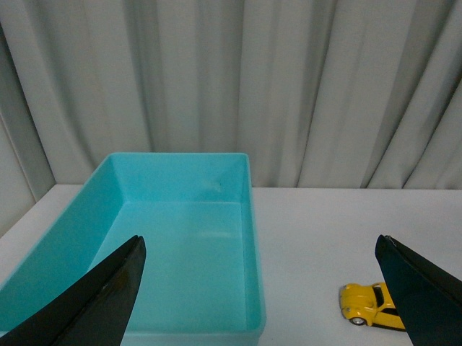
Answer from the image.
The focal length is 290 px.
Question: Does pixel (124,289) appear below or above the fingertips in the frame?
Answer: In the frame, pixel (124,289) is below the fingertips.

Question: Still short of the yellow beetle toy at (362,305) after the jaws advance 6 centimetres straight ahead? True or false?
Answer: true

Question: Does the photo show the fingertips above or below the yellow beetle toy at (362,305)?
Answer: The fingertips appear above the yellow beetle toy at (362,305) in the photo.

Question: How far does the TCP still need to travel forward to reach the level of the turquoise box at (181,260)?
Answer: I'd say 232 millimetres.

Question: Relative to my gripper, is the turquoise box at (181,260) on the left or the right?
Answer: Left, judging by the image.

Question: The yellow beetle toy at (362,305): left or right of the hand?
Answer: My answer: right.

